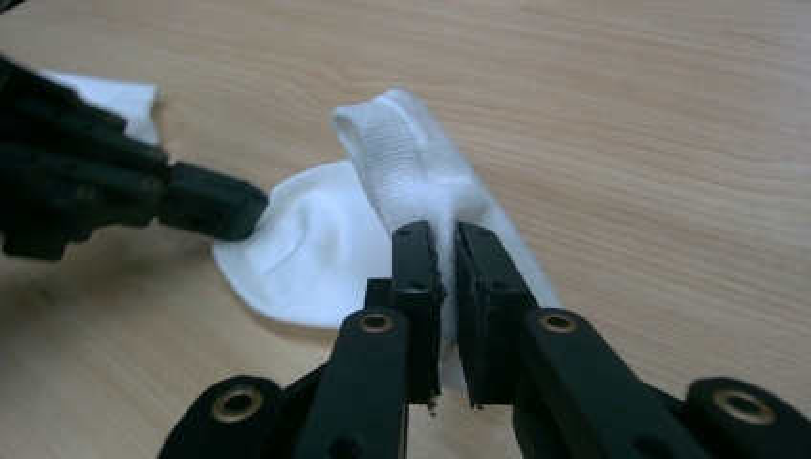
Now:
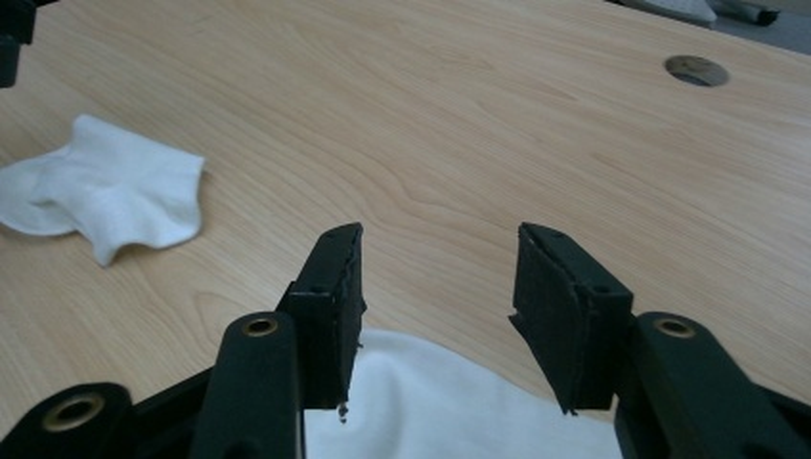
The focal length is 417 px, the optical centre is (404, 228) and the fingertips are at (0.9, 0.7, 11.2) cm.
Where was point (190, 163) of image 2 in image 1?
[143, 91]
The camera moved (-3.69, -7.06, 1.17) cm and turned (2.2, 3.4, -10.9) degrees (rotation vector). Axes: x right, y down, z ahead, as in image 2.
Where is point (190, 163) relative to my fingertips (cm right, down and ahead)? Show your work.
Match in image 1: (143, 91)
Lens distortion: small
Corrected for the turn = (143, 91) rotated by (-2.2, -3.4, 10.9) degrees = (142, 54)
Parallax in y = 54 − 163 = -109 px
Pixels from centre = 54 − 228 = -174 px
Depth = (focal length × move down − pixels from centre × move ahead) ÷ parallax = (417 × (-7.06) − (-174) × 1.17) ÷ (-109) = (-2944.02 − (-203.58)) ÷ (-109) = -2740.44 ÷ (-109) = 25.1 cm
Right of the camera = (x − centre x) × depth ÷ focal length = (190 − 404) × 25.1 ÷ 417 = -12.9 cm
Down from the camera = (y − centre y) × depth ÷ focal length = (163 − 228) × 25.1 ÷ 417 = -3.9 cm
Offset = (right, down, depth) − fingertips = (-12.9, -3.9, 25.1) − (0.9, 0.7, 11.2) = (-13.8, -4.6, 13.9) cm
Between the fingers? no
